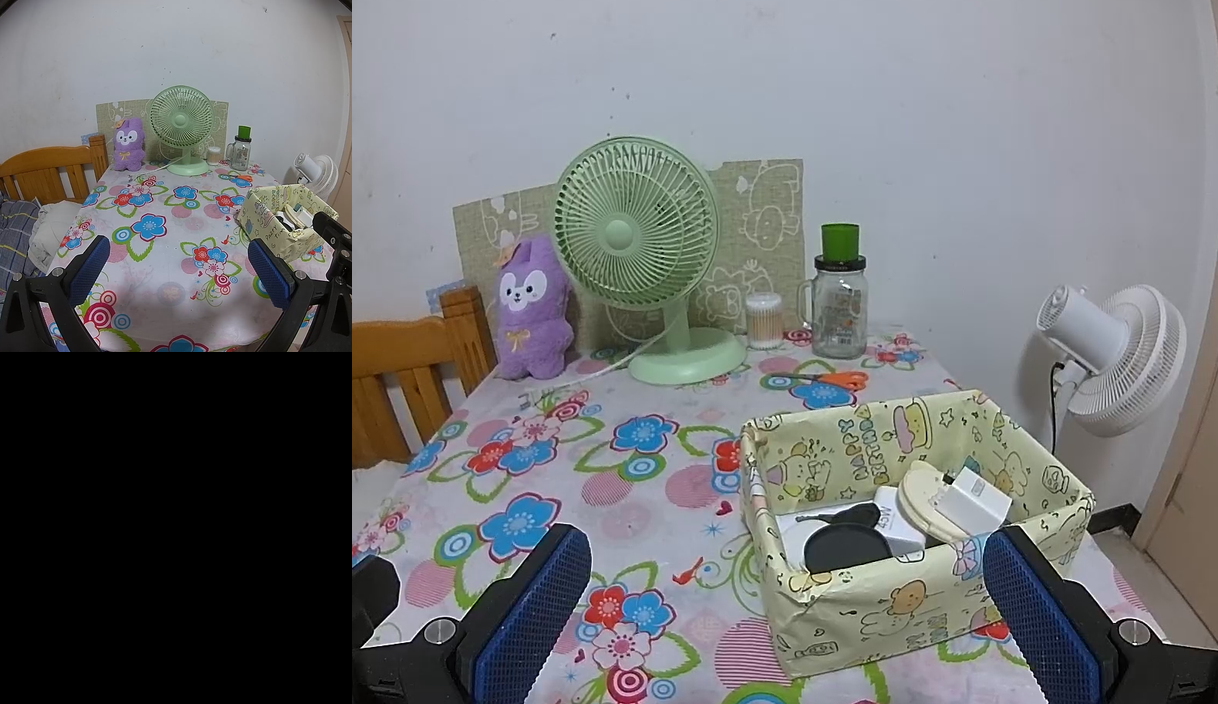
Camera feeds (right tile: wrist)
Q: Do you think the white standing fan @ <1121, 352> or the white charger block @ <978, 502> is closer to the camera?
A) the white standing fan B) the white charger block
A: B
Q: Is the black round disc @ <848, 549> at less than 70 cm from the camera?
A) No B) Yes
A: B
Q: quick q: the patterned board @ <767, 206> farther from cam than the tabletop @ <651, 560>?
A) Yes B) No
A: A
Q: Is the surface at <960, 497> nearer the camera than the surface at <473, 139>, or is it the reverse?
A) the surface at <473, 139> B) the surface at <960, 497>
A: B
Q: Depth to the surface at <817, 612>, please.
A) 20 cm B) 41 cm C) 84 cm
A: A
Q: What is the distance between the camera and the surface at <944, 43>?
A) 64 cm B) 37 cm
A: A
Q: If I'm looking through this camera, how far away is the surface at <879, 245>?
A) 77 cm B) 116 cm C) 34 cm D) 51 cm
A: A
